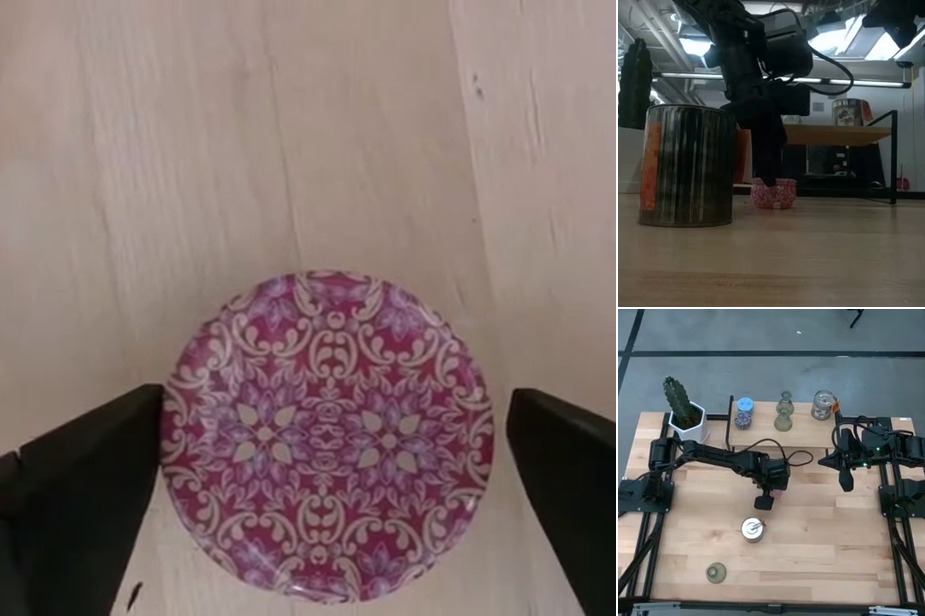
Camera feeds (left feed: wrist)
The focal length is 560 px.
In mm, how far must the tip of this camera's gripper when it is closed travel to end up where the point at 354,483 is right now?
14

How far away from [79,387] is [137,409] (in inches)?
2.25

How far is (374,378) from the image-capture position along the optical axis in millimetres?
107

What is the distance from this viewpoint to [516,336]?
0.473ft

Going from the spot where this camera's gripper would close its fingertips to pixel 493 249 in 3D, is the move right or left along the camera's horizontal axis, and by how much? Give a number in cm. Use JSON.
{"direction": "right", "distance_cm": 4.2}

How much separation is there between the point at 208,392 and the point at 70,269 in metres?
0.059

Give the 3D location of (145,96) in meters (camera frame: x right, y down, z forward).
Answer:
(-0.041, -0.054, 0.140)

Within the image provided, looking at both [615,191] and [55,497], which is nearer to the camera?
[55,497]

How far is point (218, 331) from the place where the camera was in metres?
0.105

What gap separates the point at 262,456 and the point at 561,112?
115 mm

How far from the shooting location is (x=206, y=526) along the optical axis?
0.106 metres

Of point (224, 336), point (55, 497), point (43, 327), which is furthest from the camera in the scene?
point (43, 327)

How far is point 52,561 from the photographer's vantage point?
6.5 cm

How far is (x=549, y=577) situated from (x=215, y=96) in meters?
0.151

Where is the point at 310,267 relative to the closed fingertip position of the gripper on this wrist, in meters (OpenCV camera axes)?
(-0.005, -0.030, 0.032)

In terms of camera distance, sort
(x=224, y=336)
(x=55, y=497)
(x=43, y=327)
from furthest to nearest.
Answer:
(x=43, y=327), (x=224, y=336), (x=55, y=497)

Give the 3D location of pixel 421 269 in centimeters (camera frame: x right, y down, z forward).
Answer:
(2.9, -1.0, 14.3)

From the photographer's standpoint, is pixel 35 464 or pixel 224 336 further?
pixel 224 336

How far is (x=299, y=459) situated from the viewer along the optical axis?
0.349ft

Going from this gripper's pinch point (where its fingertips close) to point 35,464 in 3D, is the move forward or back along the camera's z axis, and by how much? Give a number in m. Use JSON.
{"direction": "back", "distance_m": 0.041}

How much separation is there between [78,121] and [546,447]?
13.0 cm

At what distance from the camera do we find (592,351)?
0.145m

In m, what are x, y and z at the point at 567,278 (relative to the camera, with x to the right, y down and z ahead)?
(0.066, -0.008, 0.145)

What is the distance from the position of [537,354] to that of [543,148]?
0.053 meters

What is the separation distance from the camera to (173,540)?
0.458ft

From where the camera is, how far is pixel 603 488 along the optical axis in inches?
3.17

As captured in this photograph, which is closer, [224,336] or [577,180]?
[224,336]
